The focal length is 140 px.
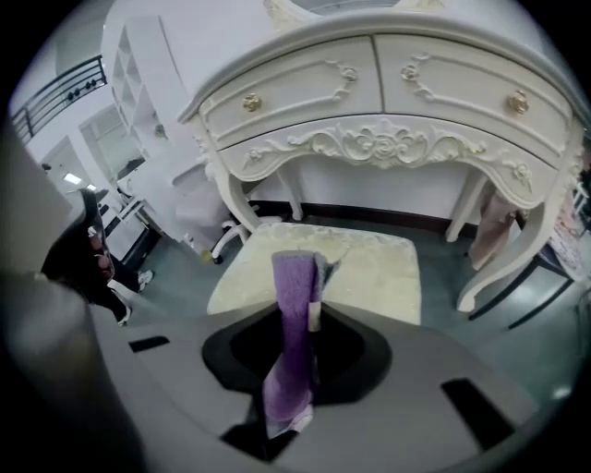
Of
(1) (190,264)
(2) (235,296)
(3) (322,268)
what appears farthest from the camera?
(1) (190,264)

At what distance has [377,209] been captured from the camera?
719 millimetres

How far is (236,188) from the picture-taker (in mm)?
444

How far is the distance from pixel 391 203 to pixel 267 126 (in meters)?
0.707

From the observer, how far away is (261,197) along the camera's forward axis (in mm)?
1049

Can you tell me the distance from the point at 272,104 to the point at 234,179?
284 mm

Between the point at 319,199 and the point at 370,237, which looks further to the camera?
the point at 319,199

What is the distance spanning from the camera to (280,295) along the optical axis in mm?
87

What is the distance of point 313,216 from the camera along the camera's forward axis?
3.098ft

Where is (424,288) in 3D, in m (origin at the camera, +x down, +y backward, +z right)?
(0.261, -0.496, 0.589)

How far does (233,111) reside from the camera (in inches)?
7.95

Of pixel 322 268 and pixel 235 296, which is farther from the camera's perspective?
pixel 235 296

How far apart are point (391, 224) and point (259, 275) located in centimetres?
79.8

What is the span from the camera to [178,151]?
64.4 centimetres

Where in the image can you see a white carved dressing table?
[389,101]

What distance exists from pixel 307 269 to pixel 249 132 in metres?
0.287

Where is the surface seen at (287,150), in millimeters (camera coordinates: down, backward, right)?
(-159, -243, -21)

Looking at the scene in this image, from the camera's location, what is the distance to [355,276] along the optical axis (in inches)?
7.41
